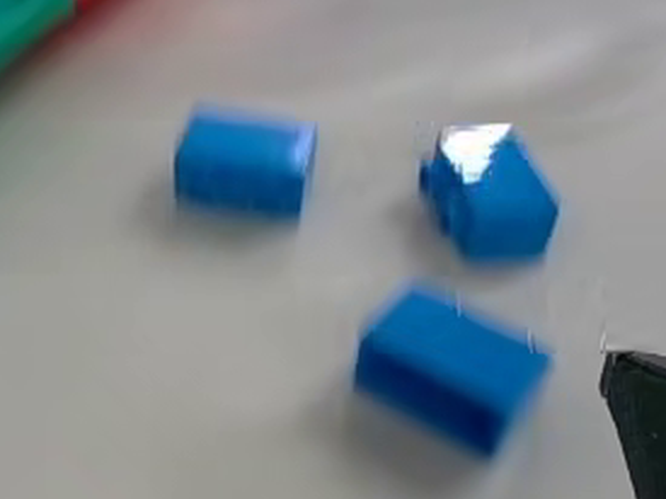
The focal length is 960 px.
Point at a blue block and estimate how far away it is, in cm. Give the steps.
Position in the image: (451, 369)
Endpoints: (371, 327), (526, 405)
Apparent size = sqrt((526 - 371)^2 + (405 - 327)^2) = 174 px
Actual size: about 3.2 cm
Distance = focal length * actual size / apparent size = 960 * 3.2 / 174 = 17.7 cm
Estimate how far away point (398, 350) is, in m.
0.18
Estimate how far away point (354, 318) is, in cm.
19.7
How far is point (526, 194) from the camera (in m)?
0.21
